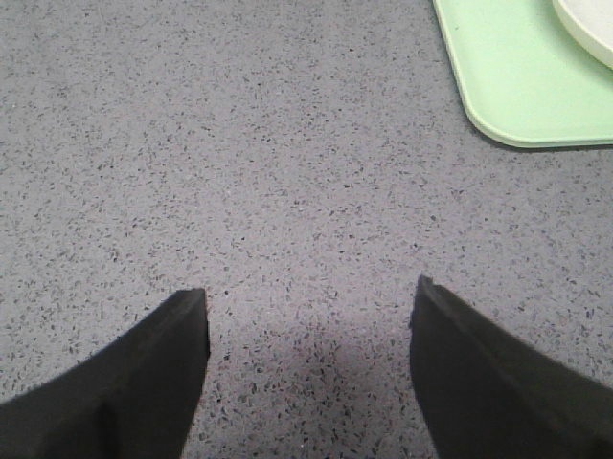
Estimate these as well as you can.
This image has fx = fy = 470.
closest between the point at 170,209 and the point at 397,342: the point at 397,342
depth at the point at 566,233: 10.3 in
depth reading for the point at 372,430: 8.3 in
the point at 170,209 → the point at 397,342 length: 5.7 in
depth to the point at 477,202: 10.7 in
